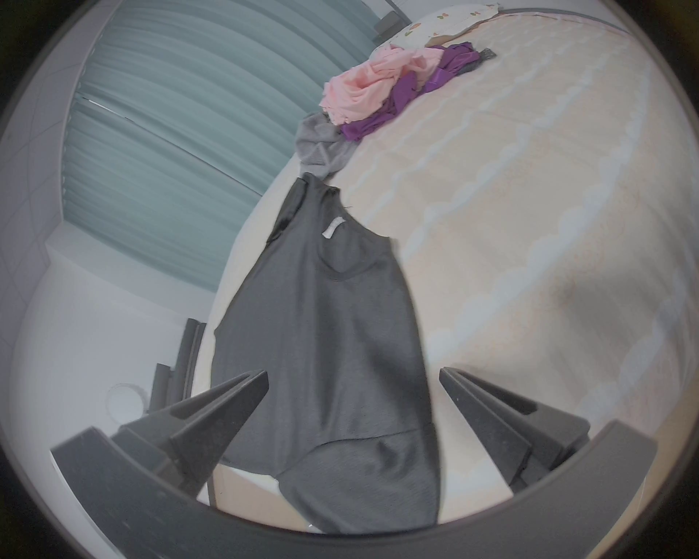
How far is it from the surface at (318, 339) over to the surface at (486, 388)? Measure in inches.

5.3 inches.

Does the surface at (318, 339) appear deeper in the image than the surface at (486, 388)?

Yes.

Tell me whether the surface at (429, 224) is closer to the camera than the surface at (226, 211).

Yes.

